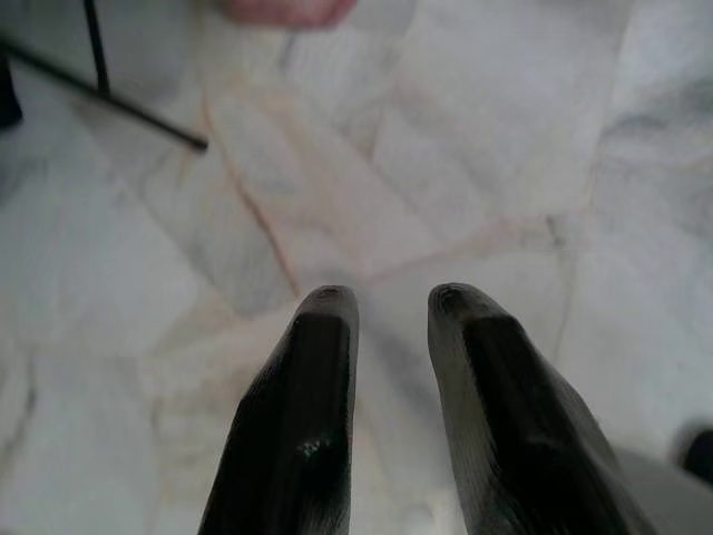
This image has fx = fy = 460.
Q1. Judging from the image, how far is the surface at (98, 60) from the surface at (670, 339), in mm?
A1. 898mm

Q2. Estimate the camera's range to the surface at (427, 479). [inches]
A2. 24.9in

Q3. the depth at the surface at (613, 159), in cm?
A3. 67.7cm

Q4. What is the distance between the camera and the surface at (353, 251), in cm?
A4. 71.3cm

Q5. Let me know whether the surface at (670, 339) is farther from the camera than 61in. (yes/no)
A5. no

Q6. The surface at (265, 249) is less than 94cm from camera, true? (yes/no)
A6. yes

